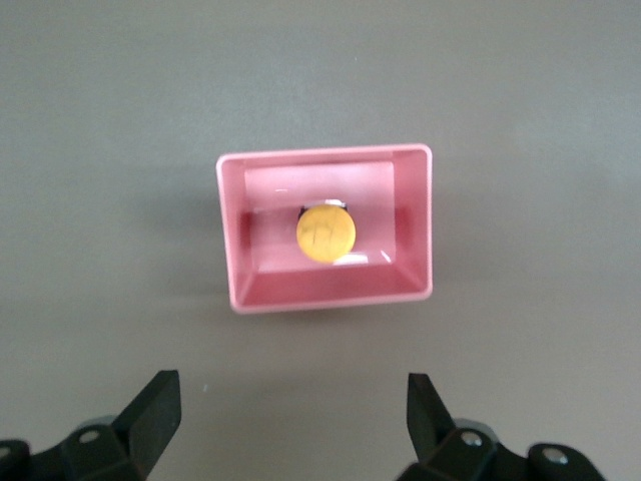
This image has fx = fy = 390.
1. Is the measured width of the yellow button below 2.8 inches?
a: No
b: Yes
b: Yes
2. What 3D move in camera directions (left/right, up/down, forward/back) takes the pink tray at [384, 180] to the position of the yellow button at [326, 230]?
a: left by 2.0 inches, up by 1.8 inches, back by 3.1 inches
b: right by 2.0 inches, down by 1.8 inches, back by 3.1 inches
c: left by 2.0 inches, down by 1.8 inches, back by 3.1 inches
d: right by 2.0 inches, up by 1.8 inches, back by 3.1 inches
c: left by 2.0 inches, down by 1.8 inches, back by 3.1 inches
